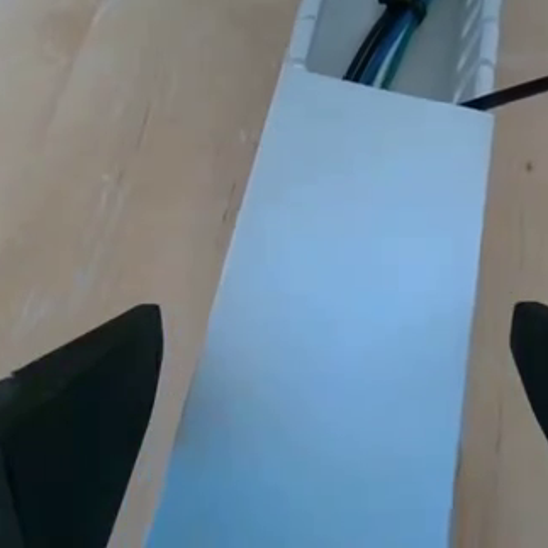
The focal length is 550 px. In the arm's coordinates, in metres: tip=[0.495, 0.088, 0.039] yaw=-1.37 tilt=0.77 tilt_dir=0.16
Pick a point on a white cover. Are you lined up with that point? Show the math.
White cover: at (340, 279)
Where the gripper would land, going straight down: (344, 338)
Offset right in the image ~ -0.002 m
Offset up in the image ~ 0.010 m
Image right, in the arm's axes = (cos(yaw), sin(yaw)) = (cos(-1.37), sin(-1.37)) = (0.199, -0.980)
Image up, in the arm's axes = (-sin(yaw), cos(yaw)) = (0.980, 0.199)
Move = offset right * image right + offset up * image up = -0.002 * (0.199, -0.980) + 0.010 * (0.980, 0.199) = (0.009, 0.004) m
Target = tip + move = (0.495, 0.088) + (0.009, 0.004) = (0.504, 0.092) m
Length of the move = sqrt(0.009**2 + 0.004**2) = 0.010 m
Lined up (within 0.02 m)? 0.010 < 0.02, so yes
